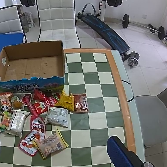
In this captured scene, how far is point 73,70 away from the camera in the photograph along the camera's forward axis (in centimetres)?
68.4

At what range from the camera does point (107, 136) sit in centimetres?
51.4

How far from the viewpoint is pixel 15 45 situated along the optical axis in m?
0.592

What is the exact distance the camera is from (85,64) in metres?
0.717

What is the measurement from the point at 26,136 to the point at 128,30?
256.0cm

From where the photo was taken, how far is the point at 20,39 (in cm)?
110.6

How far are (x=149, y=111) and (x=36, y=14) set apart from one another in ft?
7.445

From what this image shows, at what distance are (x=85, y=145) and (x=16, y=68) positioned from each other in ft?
1.663

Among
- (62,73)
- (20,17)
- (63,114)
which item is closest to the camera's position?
(63,114)

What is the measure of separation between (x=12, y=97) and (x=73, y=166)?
0.392 meters

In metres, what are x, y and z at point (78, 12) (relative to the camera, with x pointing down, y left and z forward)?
(-1.277, 0.020, 2.171)

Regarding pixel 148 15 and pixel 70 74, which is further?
pixel 148 15

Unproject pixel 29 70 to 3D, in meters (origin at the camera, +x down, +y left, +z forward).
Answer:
(-0.068, 0.268, 0.637)

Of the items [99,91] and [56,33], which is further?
[56,33]

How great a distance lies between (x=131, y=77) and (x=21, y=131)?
5.032 feet

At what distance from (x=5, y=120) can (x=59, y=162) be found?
0.281 metres

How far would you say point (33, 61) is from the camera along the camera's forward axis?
26.58 inches

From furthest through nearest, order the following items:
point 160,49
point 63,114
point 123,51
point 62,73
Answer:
point 160,49, point 123,51, point 62,73, point 63,114

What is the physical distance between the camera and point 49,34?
4.370 feet

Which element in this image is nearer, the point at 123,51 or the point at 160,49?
the point at 123,51

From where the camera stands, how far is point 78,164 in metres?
0.438

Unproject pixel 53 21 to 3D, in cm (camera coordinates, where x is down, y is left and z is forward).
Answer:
(-66.8, 28.5, 131.2)

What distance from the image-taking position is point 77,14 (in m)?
2.204
